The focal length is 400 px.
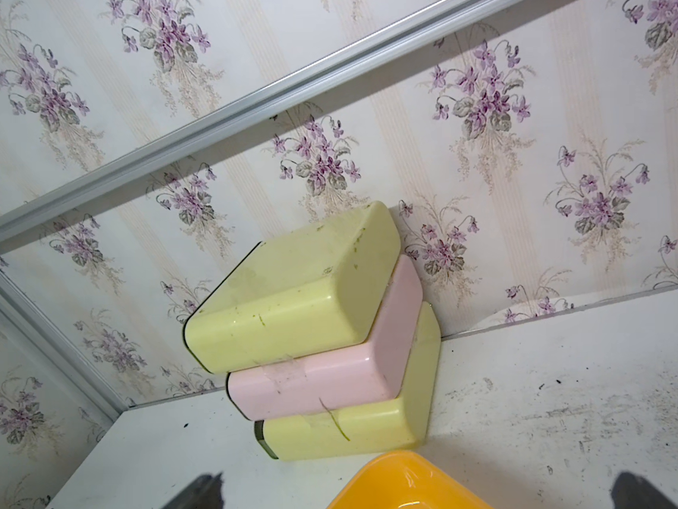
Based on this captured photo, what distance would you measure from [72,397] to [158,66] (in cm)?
65.4

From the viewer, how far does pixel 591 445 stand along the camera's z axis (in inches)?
14.13

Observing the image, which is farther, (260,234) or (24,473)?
(24,473)

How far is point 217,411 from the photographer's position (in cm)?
72.9

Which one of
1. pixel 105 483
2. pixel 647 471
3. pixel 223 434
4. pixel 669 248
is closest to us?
pixel 647 471

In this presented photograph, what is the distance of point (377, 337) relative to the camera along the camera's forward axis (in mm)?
417

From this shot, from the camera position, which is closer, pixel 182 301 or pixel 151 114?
pixel 151 114

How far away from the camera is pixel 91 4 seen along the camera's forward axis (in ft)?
1.817

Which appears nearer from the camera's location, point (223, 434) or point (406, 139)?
point (406, 139)

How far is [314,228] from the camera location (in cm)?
53.5

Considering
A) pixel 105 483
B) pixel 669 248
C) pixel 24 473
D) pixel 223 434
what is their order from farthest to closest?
pixel 24 473 > pixel 105 483 > pixel 223 434 > pixel 669 248

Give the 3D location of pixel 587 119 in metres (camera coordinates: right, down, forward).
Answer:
(0.297, -0.151, 0.436)

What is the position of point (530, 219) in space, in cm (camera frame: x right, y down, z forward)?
(26.4, -4.5, 51.1)

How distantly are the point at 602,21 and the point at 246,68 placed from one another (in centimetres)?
41.3

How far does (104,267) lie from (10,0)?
36.2 cm

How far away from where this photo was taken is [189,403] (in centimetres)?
79.8

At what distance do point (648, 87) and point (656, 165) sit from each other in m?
0.090

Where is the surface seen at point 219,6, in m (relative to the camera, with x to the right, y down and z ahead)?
(-0.131, -0.267, 0.505)

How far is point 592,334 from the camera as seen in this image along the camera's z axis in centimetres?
46.3

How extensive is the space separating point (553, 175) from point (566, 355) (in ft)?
0.703

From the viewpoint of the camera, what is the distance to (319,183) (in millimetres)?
581

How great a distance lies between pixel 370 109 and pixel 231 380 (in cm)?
34.9

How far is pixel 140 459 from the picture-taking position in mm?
725
